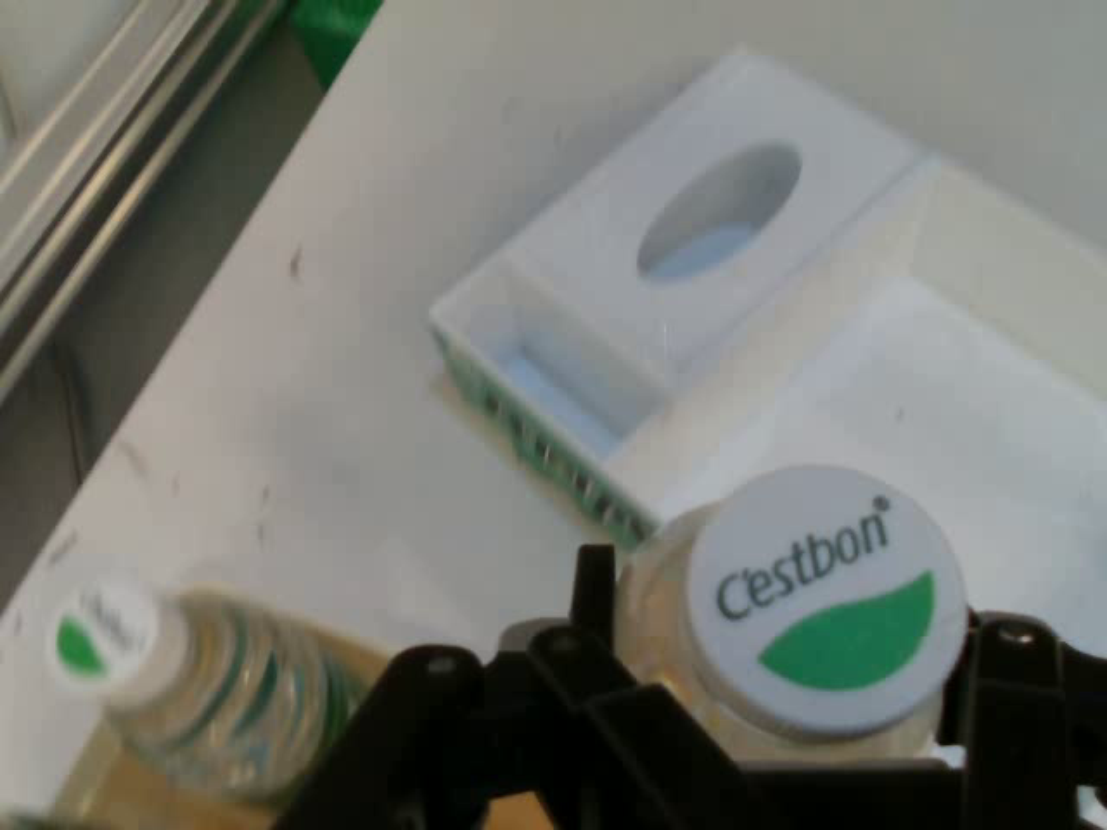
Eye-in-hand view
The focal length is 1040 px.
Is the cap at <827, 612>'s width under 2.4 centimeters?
No

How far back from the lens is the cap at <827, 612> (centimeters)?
13.5 centimeters

